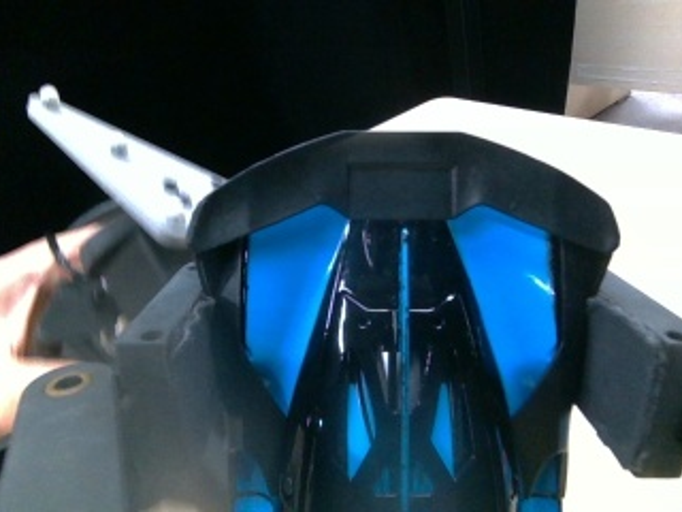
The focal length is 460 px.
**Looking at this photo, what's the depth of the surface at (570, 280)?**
74 millimetres

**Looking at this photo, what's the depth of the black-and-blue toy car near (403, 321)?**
73 millimetres

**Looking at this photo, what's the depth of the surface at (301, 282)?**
74 millimetres

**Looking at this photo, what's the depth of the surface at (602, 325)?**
73 millimetres

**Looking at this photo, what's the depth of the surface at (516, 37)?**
1202 millimetres

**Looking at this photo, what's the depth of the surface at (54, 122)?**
150 millimetres

